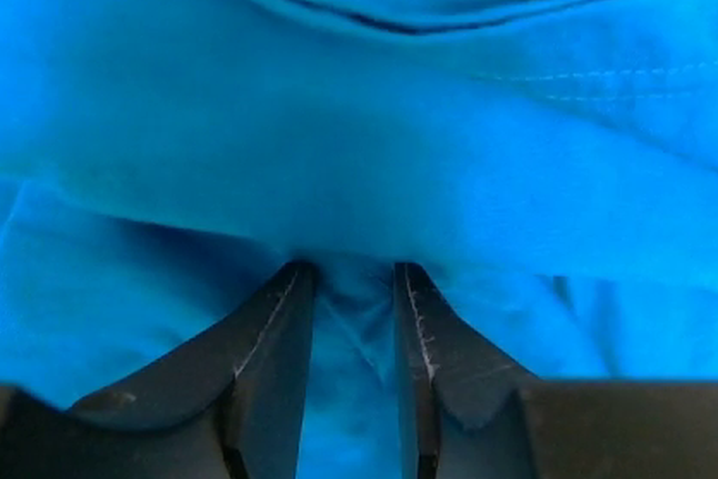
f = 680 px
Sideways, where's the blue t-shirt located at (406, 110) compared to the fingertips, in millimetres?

right 11 millimetres

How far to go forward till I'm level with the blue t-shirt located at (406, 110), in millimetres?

approx. 10 millimetres

